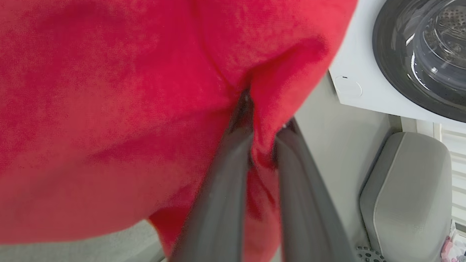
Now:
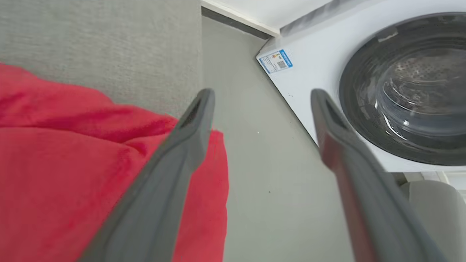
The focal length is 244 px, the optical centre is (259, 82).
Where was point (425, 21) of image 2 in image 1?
out of view
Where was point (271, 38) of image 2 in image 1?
out of view
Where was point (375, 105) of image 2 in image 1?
[408, 40]
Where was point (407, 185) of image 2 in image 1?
[401, 134]
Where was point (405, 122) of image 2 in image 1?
[433, 70]
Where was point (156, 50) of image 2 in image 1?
out of view
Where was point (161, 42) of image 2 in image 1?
out of view
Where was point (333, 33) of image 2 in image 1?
out of view
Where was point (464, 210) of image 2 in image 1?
[448, 170]
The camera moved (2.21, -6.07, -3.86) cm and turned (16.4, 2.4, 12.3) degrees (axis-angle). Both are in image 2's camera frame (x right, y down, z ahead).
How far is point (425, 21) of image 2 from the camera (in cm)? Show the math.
Match in image 1: out of view, so can't triangulate
Depth by eye ≈ 53.2 cm
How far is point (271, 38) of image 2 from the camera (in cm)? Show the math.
Match in image 1: out of view, so can't triangulate
Depth by eye ≈ 89.5 cm
